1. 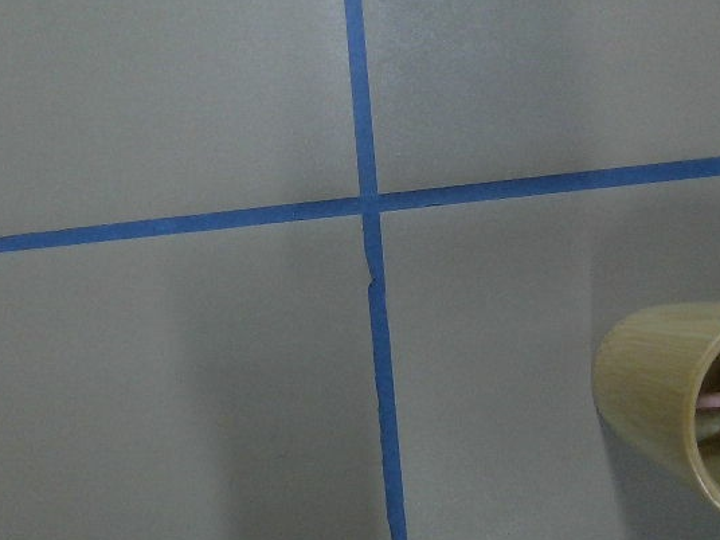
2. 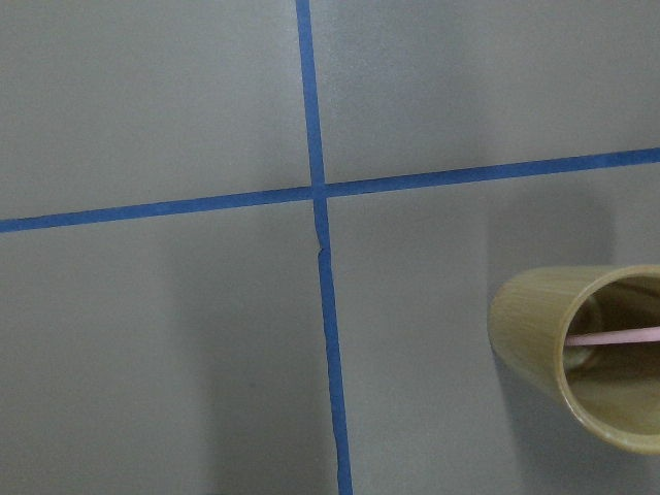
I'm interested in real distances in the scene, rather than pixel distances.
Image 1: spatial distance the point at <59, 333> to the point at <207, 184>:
12.7 centimeters
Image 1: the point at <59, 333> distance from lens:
37.4 centimeters
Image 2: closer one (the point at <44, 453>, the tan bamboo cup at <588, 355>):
the tan bamboo cup at <588, 355>
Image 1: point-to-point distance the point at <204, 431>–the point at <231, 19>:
24.1 centimeters
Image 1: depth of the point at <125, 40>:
37.5 centimeters
